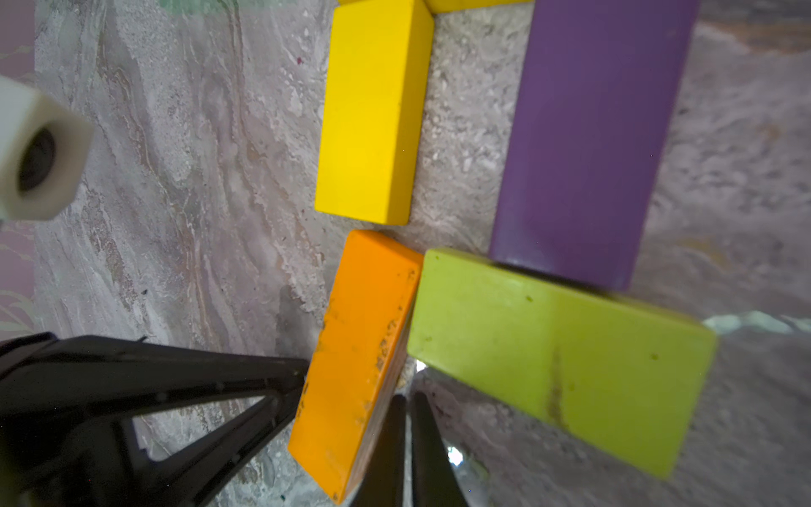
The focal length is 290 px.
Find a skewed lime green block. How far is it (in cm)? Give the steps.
Pixel: (601, 363)
Edges: (531, 414), (575, 289)
Size in the image = sqrt((575 - 531)^2 + (414 - 289)^2) = 133 px
Physical size: about 2.9 cm
Depth = focal length * physical size / size in the image = 290 * 2.9 / 133 = 6.3 cm
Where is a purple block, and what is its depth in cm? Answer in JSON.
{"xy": [606, 51], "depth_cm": 5.7}
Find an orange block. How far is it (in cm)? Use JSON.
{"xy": [356, 365], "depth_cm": 9.2}
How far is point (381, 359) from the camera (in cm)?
8.8
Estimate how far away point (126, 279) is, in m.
0.213
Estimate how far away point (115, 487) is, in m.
0.085
